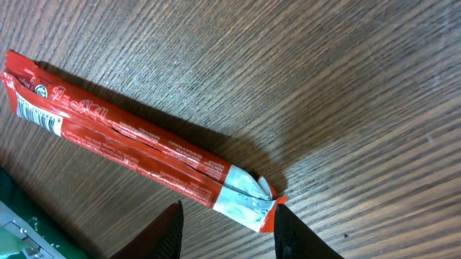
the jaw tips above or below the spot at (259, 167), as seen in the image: below
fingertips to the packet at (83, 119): 0.078 meters
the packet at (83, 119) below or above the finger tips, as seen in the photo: above
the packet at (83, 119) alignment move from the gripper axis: 0.067 meters to the left, 0.031 meters up
